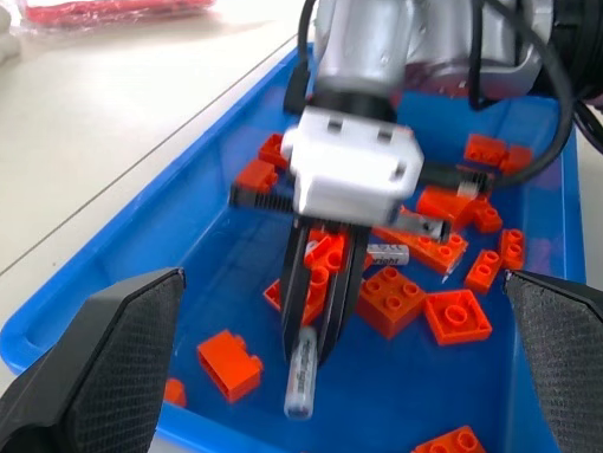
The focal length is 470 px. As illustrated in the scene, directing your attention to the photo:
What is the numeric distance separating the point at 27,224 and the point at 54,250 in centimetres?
3.6

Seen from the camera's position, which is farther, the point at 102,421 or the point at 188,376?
the point at 188,376

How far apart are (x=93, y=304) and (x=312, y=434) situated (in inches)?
6.45

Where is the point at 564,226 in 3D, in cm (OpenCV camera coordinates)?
(14.4, 0.0, 25.3)

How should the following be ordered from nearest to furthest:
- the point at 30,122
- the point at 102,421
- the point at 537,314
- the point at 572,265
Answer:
the point at 102,421
the point at 537,314
the point at 572,265
the point at 30,122

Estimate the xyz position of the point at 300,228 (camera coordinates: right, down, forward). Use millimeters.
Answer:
(-1, 1, 225)

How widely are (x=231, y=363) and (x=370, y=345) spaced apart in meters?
0.076

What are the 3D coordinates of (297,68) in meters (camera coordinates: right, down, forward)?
(-0.002, -0.081, 0.241)

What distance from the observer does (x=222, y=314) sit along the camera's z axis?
256 millimetres

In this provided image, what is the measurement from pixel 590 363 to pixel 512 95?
0.650 feet

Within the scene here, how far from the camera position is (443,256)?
0.932 feet

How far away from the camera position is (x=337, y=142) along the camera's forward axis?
178 millimetres

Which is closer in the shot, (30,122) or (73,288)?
(73,288)

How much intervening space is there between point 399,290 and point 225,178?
0.449 feet

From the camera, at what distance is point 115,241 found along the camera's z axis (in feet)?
0.727

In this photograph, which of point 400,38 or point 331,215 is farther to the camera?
point 400,38

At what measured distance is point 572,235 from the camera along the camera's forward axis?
9.74 inches

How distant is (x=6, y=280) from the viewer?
26.9 cm

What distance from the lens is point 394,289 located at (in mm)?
260

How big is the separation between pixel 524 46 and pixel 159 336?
0.722 ft

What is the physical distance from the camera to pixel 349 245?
223mm

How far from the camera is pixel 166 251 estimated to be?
0.871 ft

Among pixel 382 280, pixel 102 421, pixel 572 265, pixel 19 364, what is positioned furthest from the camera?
pixel 382 280
